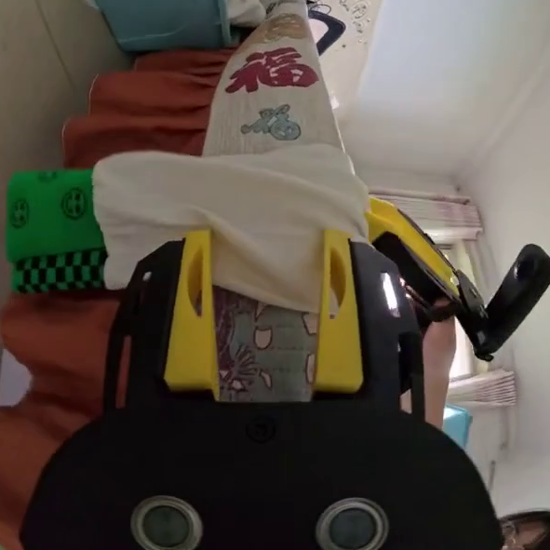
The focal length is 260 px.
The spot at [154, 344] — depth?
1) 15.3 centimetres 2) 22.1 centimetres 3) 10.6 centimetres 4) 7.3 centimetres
4)
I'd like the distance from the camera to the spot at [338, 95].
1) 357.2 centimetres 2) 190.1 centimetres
2)
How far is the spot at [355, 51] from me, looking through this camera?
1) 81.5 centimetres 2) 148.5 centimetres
2)
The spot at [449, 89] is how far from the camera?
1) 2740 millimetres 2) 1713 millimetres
2)
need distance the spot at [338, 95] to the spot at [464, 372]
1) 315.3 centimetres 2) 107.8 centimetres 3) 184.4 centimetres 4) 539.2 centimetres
1)
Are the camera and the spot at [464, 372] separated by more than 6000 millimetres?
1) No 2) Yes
1)
